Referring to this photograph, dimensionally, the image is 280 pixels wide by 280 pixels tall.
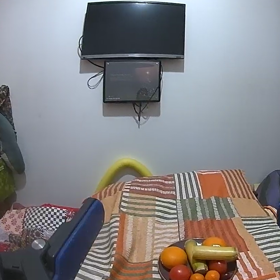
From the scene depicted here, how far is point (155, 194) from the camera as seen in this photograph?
29.98 inches

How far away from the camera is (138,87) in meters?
1.394

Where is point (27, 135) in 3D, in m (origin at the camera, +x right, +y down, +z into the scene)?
(-0.910, -0.038, 1.499)

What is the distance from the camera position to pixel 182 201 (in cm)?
74.4

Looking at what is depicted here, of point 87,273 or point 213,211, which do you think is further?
point 213,211

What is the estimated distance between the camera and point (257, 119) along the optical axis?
5.047 ft

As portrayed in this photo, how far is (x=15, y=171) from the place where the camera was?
1.485 m

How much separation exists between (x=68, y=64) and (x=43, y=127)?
49.8cm

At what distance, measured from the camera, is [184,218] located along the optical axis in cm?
66.0

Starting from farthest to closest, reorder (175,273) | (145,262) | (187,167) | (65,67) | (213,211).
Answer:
(187,167) → (65,67) → (213,211) → (145,262) → (175,273)

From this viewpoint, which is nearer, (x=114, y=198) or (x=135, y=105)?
(x=114, y=198)

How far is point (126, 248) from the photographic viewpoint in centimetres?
51.7

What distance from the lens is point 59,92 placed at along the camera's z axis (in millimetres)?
1457

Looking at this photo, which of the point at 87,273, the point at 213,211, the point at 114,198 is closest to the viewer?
the point at 87,273

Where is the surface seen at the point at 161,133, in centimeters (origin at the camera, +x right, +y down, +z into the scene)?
(16.1, -4.7, 153.6)

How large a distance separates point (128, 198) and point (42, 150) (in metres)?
1.087

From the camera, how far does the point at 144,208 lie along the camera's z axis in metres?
0.696

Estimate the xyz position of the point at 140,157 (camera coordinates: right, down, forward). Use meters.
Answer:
(-0.002, 0.127, 1.563)

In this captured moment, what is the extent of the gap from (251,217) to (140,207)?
394 millimetres

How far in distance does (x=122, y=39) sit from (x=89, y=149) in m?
0.808

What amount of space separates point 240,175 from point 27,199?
1.667 meters

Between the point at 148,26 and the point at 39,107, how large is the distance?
3.262ft

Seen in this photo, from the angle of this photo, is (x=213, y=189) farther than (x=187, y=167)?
No
